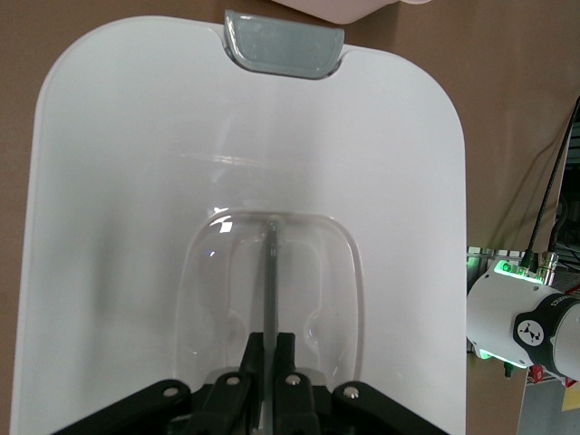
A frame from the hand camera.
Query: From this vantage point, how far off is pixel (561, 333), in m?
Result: 0.488
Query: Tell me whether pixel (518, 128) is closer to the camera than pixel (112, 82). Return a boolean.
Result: False
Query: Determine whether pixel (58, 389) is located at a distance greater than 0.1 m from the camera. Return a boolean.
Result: True
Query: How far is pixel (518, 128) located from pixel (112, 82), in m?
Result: 0.691
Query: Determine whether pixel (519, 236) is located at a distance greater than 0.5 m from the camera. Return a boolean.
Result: True
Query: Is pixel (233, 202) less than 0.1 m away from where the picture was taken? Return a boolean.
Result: False
